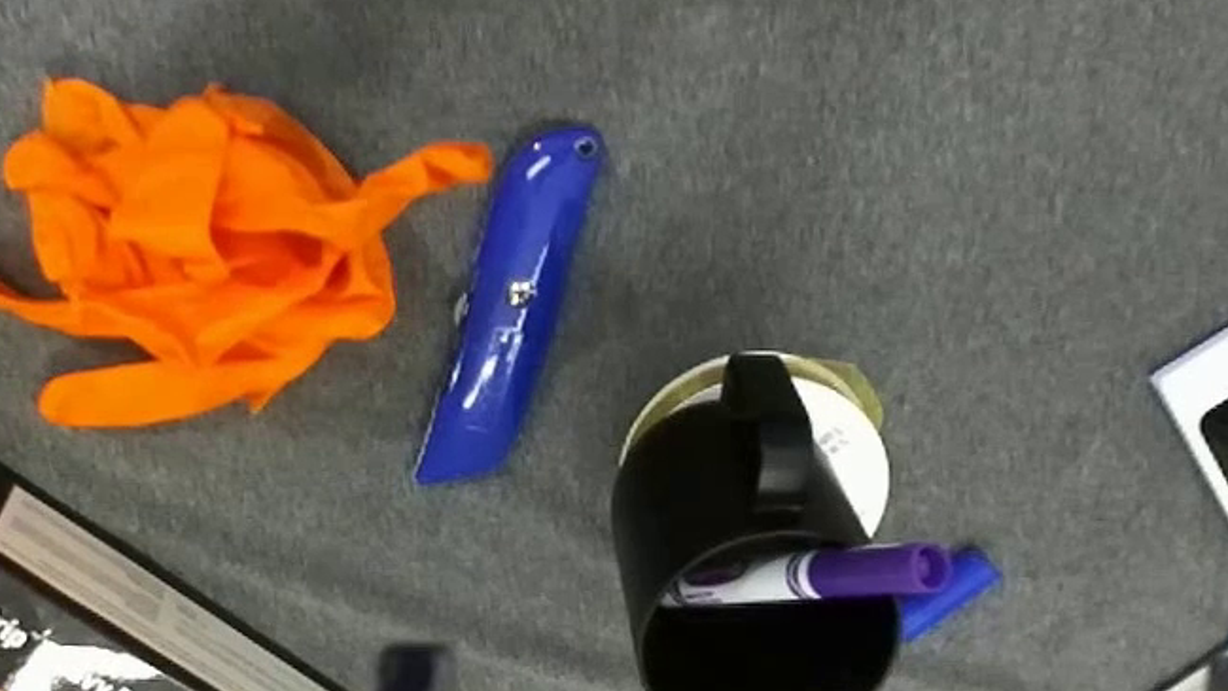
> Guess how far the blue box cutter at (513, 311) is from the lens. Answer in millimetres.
485
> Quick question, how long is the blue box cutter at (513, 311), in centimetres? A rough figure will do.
13
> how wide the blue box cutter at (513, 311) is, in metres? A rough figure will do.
0.03
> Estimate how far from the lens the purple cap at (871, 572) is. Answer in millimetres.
392
